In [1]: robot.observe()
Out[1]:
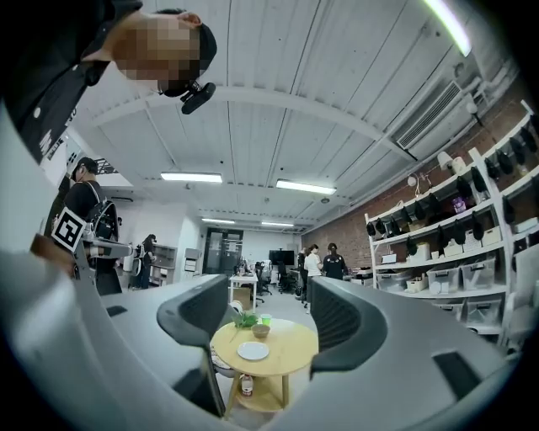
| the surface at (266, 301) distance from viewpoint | 3.38 m. |
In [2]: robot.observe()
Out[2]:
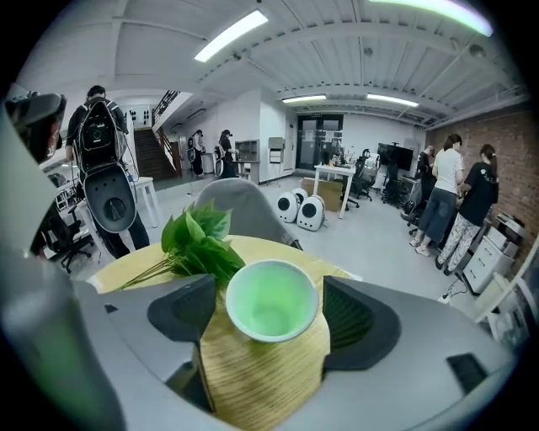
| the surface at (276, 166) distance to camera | 4.32 m. |
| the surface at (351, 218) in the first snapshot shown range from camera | 3.33 m. |
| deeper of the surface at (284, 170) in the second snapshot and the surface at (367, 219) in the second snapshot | The surface at (284, 170) in the second snapshot. |
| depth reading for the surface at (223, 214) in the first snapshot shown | 4.94 m. |
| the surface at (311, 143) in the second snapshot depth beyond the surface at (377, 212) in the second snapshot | 2.59 m. |
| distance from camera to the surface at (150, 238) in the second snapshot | 1.36 m. |
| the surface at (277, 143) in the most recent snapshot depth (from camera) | 3.17 m. |
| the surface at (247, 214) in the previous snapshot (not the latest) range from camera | 5.03 m. |
